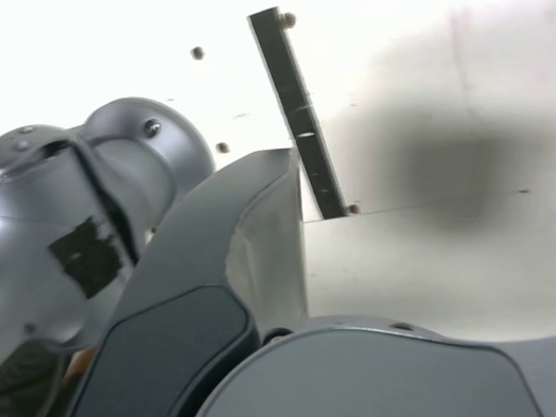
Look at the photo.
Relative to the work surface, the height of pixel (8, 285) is 14.6 cm.
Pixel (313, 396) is 22.1 cm above the work surface.
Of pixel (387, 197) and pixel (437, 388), pixel (387, 197) is lower.
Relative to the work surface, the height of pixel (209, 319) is 20.9 cm.
